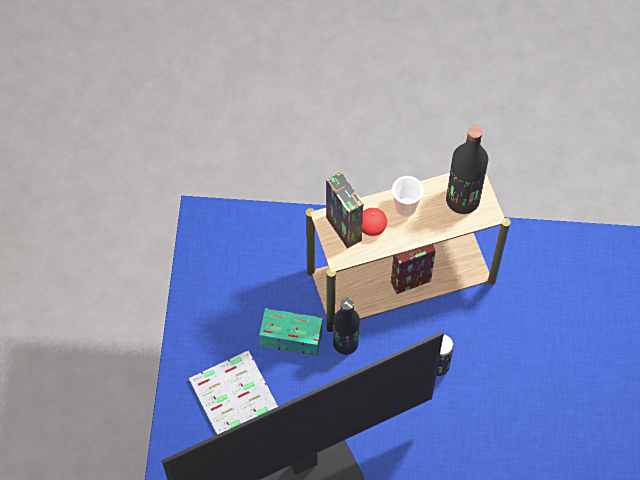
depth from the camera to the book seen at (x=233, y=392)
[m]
3.55
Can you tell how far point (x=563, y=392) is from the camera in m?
3.56
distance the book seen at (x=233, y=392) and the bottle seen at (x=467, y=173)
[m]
0.77
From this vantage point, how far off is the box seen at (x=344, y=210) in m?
3.24
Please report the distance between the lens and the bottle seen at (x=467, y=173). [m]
3.24
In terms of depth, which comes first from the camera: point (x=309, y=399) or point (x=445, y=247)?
point (x=309, y=399)
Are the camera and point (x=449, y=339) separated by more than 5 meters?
no
